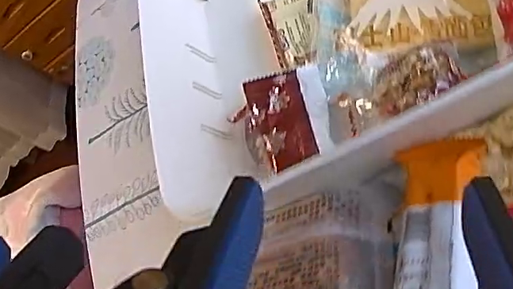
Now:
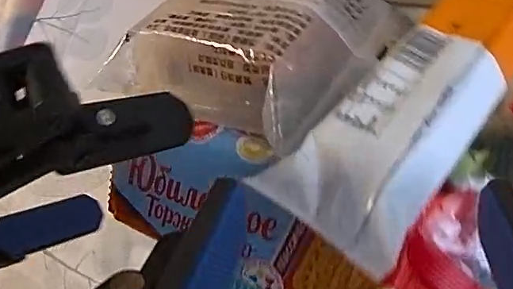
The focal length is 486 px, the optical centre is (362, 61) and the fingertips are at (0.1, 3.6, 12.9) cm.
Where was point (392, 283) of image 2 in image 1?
out of view
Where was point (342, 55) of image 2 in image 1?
[368, 247]
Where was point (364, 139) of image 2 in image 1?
out of view
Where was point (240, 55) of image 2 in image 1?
out of view
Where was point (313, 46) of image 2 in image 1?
[350, 256]
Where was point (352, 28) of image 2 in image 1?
[361, 224]
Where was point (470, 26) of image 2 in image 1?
[437, 190]
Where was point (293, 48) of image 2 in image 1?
[341, 267]
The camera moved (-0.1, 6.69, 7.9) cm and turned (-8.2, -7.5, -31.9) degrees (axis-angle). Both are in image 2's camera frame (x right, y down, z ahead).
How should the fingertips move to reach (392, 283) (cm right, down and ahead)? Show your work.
Match in image 1: out of view, so can't triangulate
Depth ≈ 15.4 cm
Right of the camera ≈ 1.0 cm
Down from the camera ≈ 7.6 cm
Offset = (right, down, depth) - fingertips = (1.0, 7.6, 15.4) - (0.1, 3.6, 12.9) = (0.9, 4.0, 2.5) cm
Between the fingers? no
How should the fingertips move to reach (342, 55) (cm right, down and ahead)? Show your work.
Match in image 1: (368, 247)
Lens distortion: too large to triangulate
Depth ≈ 19.6 cm
Right of the camera = (x - centre x) · depth / focal length = (342 - 362) · 19.6 / 486 = -0.8 cm
Down from the camera = (y - centre y) · depth / focal length = (55 - 61) · 19.6 / 486 = -0.2 cm
Offset = (right, down, depth) - fingertips = (-0.8, -0.2, 19.6) - (0.1, 3.6, 12.9) = (-0.9, -3.8, 6.7) cm
Between the fingers? no
